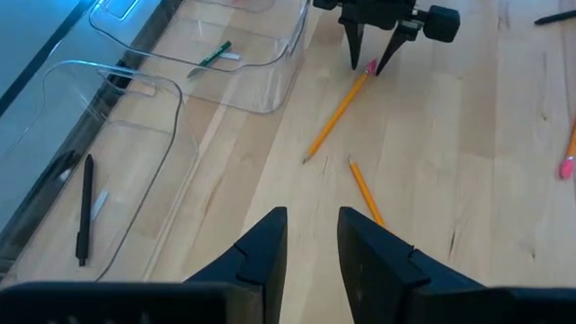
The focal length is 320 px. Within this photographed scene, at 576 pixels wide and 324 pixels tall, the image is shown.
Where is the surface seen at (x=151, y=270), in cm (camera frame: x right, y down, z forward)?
(-15.3, 12.3, 34.9)

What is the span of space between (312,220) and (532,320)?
0.343m

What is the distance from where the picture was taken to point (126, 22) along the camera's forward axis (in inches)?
18.11

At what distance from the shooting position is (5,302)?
0.116 ft

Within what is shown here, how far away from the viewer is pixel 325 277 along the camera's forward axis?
34.3cm

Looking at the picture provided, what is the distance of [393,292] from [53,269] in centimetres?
41.9

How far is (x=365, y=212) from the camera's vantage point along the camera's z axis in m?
0.378

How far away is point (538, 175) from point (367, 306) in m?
0.434

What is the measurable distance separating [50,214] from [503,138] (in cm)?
58.8

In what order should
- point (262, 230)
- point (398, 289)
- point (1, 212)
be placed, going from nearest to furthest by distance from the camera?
1. point (398, 289)
2. point (262, 230)
3. point (1, 212)

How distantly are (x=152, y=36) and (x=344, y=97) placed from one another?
0.318 m

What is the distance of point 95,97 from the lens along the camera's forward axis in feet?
1.425

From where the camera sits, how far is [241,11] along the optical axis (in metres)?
0.543

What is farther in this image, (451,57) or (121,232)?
(451,57)

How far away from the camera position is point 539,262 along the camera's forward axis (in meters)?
0.347

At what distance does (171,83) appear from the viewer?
47.2cm

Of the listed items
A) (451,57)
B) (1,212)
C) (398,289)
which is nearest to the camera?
(398,289)

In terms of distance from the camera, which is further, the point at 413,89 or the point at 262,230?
the point at 413,89

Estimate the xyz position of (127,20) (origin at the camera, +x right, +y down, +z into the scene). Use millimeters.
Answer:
(-234, -205, 459)

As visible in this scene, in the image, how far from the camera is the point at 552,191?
1.264 feet

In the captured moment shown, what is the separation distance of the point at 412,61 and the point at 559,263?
0.319m

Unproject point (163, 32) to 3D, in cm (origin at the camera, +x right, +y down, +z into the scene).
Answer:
(-20.5, -21.2, 52.0)
